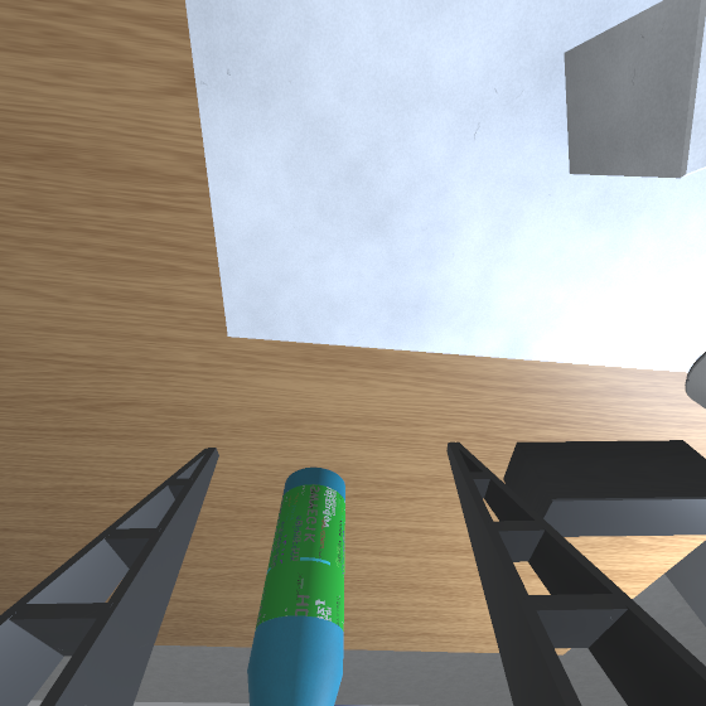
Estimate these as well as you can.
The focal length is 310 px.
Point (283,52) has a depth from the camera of 11.7 cm.
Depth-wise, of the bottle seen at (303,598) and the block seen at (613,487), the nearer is the bottle.
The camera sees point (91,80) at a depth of 12.1 cm.
